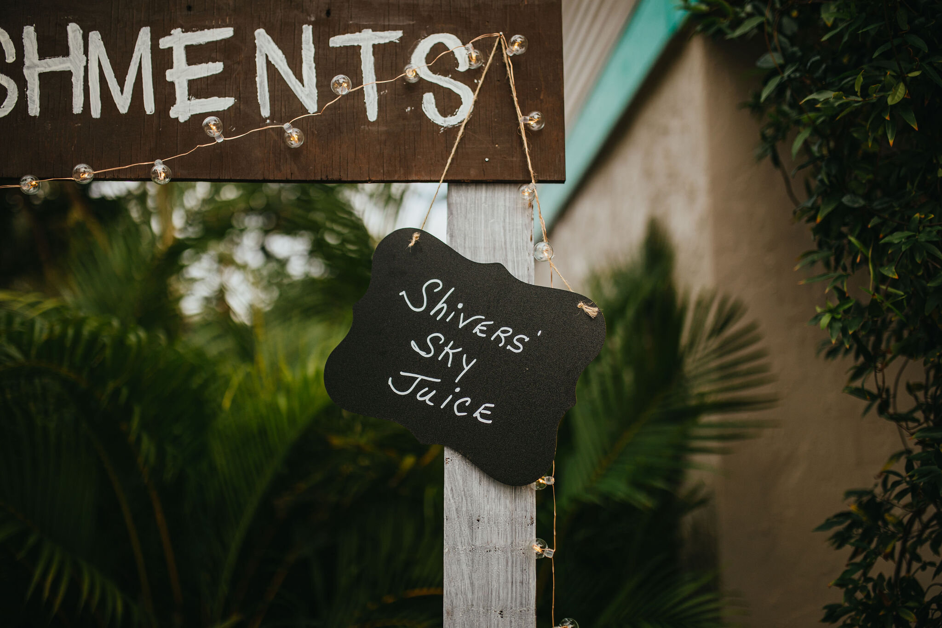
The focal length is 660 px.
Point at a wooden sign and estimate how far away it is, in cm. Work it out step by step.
Pixel: (463, 355)
Edges: (354, 306), (573, 404)
Size in the image = sqrt((573 - 354)^2 + (404 - 306)^2) = 240 px
True size: about 24.0 cm
Distance from the camera = focal length * true size / size in the image = 660 * 24.0 / 240 = 66.0 cm
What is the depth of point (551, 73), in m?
0.698
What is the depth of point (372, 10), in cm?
69.9
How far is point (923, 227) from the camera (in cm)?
75.9
